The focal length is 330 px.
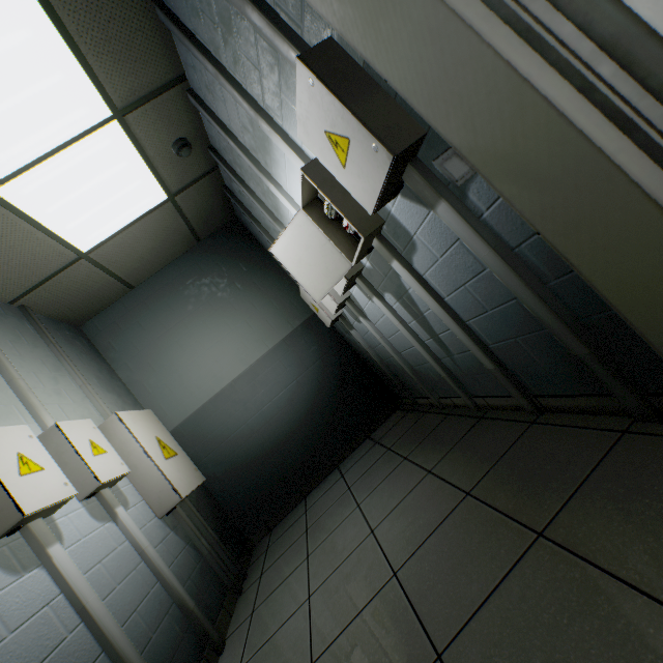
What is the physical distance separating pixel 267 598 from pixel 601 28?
3055mm

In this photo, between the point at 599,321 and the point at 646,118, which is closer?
the point at 646,118

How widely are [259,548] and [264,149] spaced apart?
147 inches

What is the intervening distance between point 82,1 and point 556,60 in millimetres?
2541

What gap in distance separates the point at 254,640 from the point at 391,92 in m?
2.85

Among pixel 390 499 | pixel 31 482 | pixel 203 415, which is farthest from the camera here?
pixel 203 415

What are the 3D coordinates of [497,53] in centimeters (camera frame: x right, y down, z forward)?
(28, -47, 56)

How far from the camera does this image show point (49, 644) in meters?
1.39

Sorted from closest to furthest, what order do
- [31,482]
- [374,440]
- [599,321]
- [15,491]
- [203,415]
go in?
[599,321]
[15,491]
[31,482]
[374,440]
[203,415]

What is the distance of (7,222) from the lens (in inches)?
96.7

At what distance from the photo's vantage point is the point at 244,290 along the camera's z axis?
4285 mm

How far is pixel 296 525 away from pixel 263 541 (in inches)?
27.6

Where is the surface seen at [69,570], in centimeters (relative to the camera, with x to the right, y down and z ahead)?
(-130, 119, 165)

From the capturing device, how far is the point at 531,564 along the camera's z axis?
3.46 ft

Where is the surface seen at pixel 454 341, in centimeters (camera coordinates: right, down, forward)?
(74, 6, 200)

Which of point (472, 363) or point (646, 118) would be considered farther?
point (472, 363)

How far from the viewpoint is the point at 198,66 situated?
2.25m

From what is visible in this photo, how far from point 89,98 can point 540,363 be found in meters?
3.14

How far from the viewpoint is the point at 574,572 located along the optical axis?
94 cm

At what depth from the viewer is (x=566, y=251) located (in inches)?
27.7

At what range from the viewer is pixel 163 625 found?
1.94 metres

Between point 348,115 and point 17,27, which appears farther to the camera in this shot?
point 17,27

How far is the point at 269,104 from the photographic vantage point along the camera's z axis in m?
1.84
